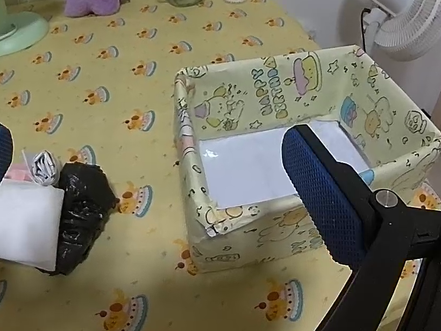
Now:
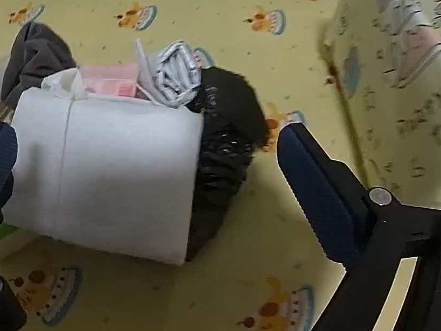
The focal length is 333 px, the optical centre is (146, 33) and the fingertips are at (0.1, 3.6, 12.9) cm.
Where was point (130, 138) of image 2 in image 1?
[21, 203]
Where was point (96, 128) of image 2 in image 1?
[4, 198]
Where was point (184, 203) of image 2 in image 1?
[51, 241]
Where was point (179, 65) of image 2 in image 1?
[45, 163]
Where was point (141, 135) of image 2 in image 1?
[26, 202]
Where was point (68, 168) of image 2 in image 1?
out of view
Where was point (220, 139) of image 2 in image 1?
[81, 205]
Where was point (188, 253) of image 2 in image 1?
[58, 269]
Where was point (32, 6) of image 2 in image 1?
out of view
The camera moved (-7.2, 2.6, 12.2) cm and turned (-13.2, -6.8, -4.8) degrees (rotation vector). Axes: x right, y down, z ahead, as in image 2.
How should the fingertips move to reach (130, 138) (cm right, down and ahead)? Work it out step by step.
Match in image 1: (21, 203)
Lens distortion: too large to triangulate
Depth: about 13.4 cm
Right of the camera: about -0.7 cm
Down from the camera: about 4.4 cm
Offset = (right, down, depth) - fingertips = (-0.7, 4.4, 13.4) - (0.1, 3.6, 12.9) = (-0.8, 0.8, 0.5) cm
Between the fingers? yes
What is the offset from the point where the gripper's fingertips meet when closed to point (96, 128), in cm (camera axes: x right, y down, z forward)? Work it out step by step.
Match in image 1: (4, 198)
Lens distortion: too large to triangulate
Depth: about 13.7 cm
Right of the camera: about -2.1 cm
Down from the camera: about 4.1 cm
Offset = (right, down, depth) - fingertips = (-2.1, 4.1, 13.7) - (0.1, 3.6, 12.9) = (-2.2, 0.5, 0.8) cm
Between the fingers? maybe
